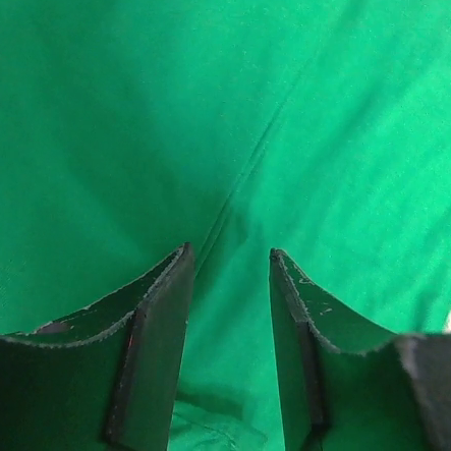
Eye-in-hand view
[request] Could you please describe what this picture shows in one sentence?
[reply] Two dark gripper fingers are held open over a creased piece of green fabric that fills most of the view.
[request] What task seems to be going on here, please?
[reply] Handling or folding cloth
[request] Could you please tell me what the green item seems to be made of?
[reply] Soft woven or knitted fabric
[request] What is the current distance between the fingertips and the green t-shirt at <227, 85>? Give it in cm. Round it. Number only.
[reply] 6
